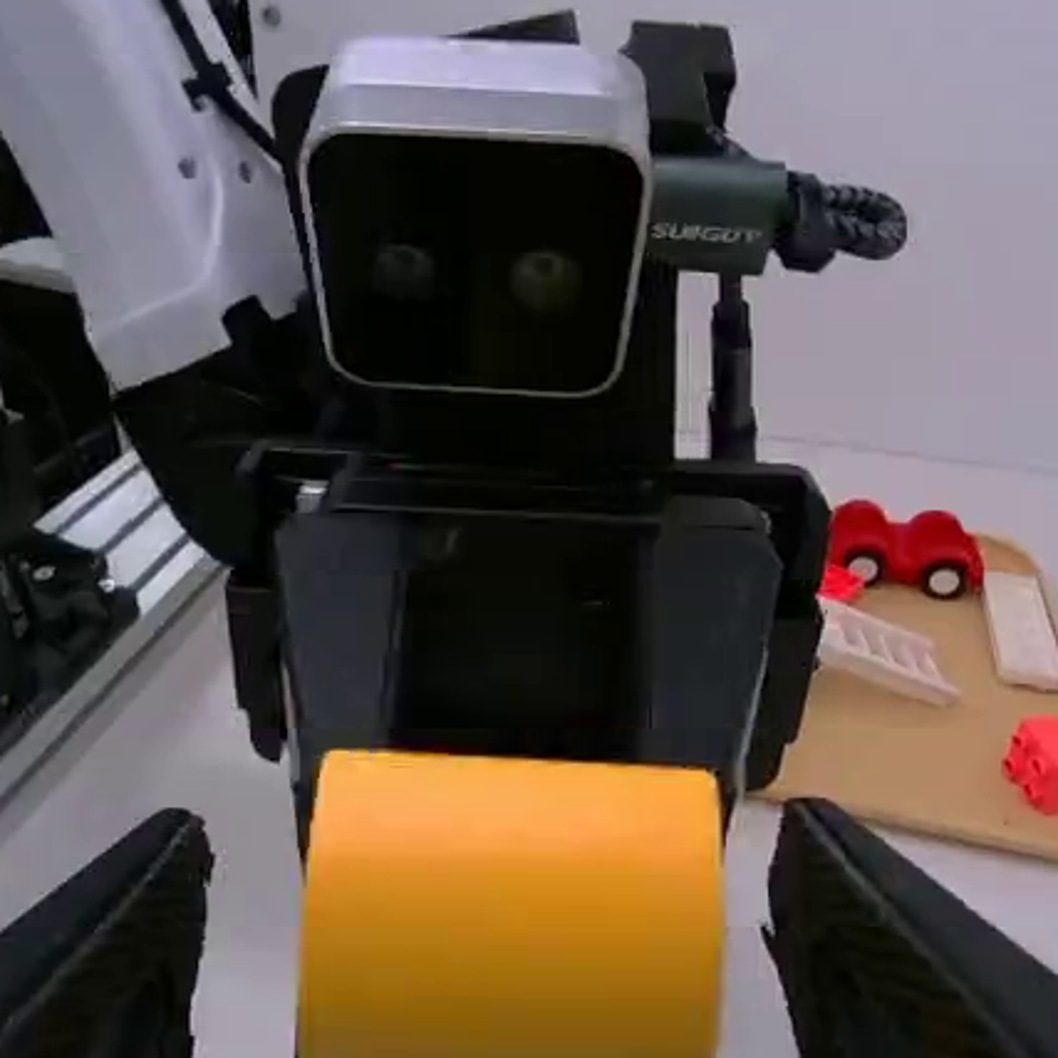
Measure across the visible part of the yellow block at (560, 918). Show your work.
Physical span ~ 3.0 cm
Edges: (306, 918), (722, 918)
Span in pixels = 722 - 306 = 416 px
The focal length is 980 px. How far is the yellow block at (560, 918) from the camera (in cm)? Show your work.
Distance from the camera = focal length * physical span / span in pixels = 980 * 3.0 / 416 = 7.1 cm
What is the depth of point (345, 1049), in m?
0.068
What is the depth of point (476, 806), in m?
0.073
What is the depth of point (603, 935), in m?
0.068
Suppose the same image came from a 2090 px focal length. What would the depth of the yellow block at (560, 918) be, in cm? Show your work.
Distance from the camera = focal length * physical span / span in pixels = 2090 * 3.0 / 416 = 15.1 cm
